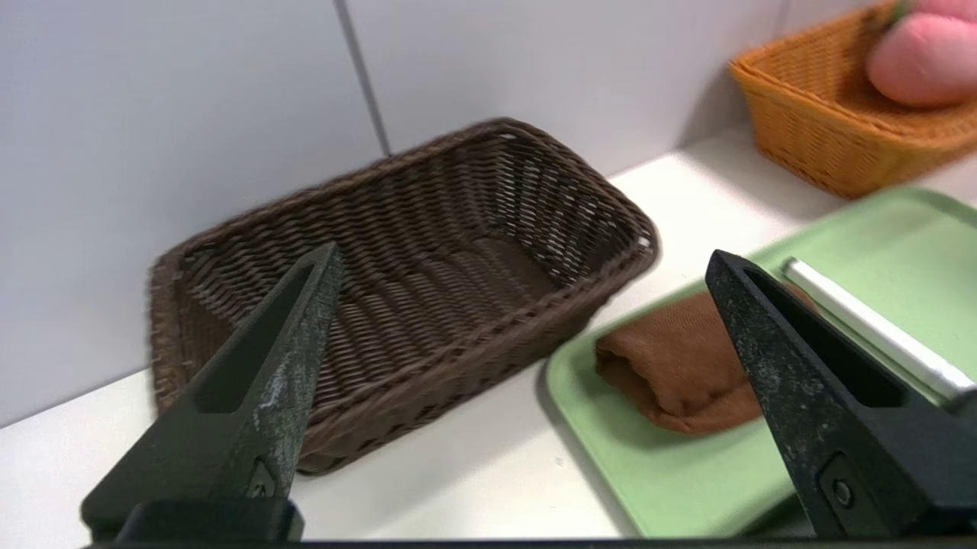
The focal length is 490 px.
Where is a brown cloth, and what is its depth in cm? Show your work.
Location: (666, 355)
Opposite edges: (646, 315), (698, 433)
Span in pixels = sqrt((698 - 646)^2 + (433 - 315)^2) = 129 px
Real span: about 7.4 cm
Distance from the camera = focal length * real span / span in pixels = 490 * 7.4 / 129 = 28.1 cm
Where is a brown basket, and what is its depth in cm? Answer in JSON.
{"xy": [493, 241], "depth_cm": 43.9}
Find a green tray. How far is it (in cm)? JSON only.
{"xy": [697, 485], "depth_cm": 28.6}
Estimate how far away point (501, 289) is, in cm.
39.9
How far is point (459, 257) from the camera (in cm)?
43.0
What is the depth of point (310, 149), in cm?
35.4
